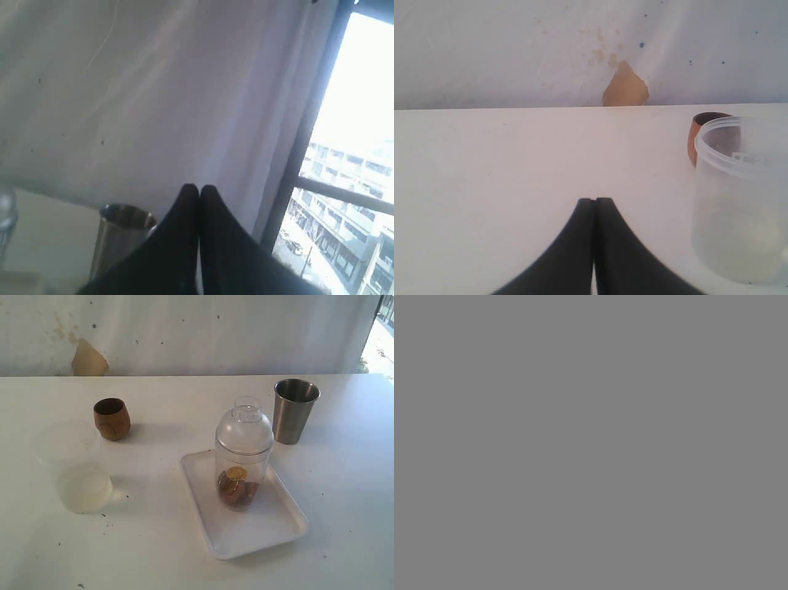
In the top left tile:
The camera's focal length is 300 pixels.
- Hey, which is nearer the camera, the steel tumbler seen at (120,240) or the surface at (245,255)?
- The nearer one is the surface at (245,255).
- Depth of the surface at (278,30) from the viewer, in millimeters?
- Close to 761 millimeters.
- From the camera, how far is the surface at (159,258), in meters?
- The depth is 0.068 meters.
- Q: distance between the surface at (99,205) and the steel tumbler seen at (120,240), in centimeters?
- That's roughly 38.8 centimeters.
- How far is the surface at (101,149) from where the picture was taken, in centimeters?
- The surface at (101,149) sits about 78.1 centimeters away.
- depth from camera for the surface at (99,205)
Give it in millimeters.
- The surface at (99,205) sits about 787 millimeters away.
